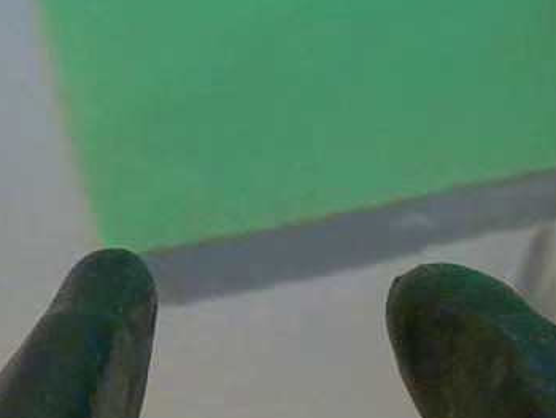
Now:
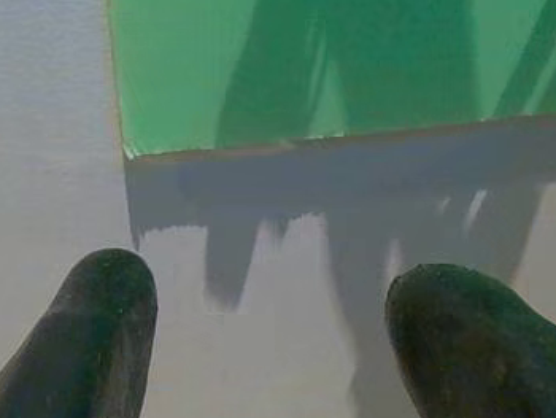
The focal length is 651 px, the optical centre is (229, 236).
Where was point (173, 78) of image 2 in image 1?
[148, 200]
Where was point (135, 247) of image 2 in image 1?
hidden
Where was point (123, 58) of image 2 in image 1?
[101, 188]
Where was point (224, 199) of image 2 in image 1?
[211, 292]
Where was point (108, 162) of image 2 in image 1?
hidden
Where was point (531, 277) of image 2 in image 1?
hidden
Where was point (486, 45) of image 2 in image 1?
[431, 137]
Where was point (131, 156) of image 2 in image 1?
hidden
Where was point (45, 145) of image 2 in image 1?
[41, 264]
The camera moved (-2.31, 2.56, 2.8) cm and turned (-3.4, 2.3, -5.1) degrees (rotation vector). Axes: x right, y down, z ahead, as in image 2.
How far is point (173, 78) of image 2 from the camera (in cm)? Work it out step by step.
Same point in image 1: (148, 200)
Lens distortion: small
With the camera's turn undone = (148, 200) rotated by (3.4, -2.3, 5.1) degrees = (126, 152)
Shift in y = 152 - 78 = 74 px
Pixels from centre = 152 - 236 = -84 px
Depth = (focal length * move down - pixels from centre * move ahead) / shift = (651 * 2.56 - (-84) * 2.8) / 74 = (1666.56 - (-235.2)) / 74 = 1901.76 / 74 = 25.7 cm
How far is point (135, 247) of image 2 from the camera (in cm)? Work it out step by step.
Same point in image 1: hidden, so can't triangulate
Estimated depth: about 33.0 cm
